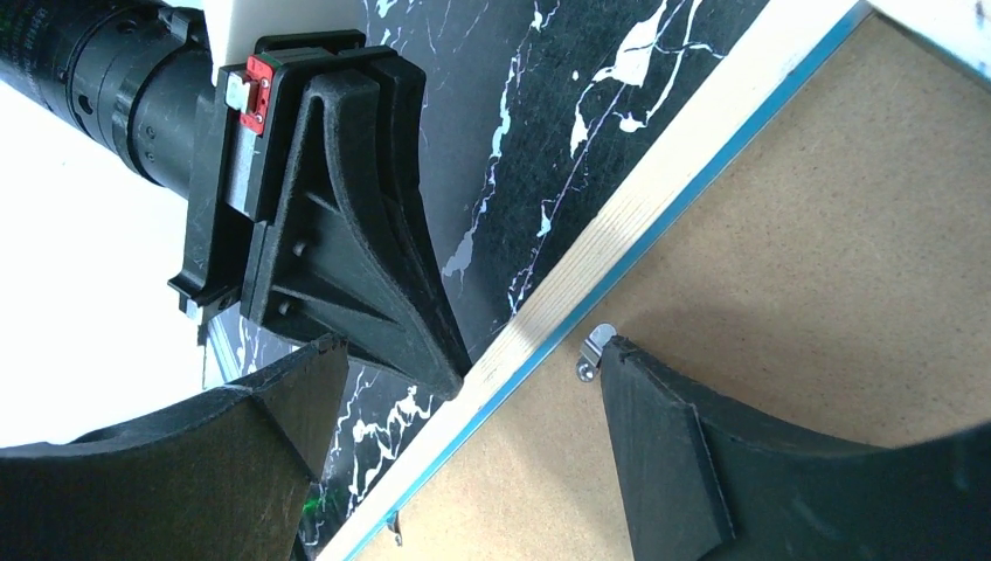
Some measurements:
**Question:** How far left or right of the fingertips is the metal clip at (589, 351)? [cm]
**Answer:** Roughly 3.8 centimetres to the right.

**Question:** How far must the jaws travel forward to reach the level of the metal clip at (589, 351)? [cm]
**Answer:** 0.6 centimetres more.

